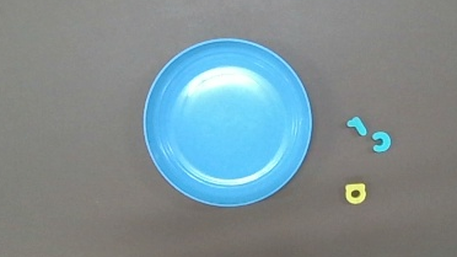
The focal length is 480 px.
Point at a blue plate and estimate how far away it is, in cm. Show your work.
Pixel: (227, 110)
Opposite edges: (144, 122), (311, 122)
Size in pixels = 311 - 144 = 167 px
True size ≈ 19.6 cm
Distance = focal length * true size / size in pixels = 480 * 19.6 / 167 = 56.3 cm
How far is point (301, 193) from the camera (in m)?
0.592
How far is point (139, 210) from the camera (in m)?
0.596
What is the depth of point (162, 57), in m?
0.571
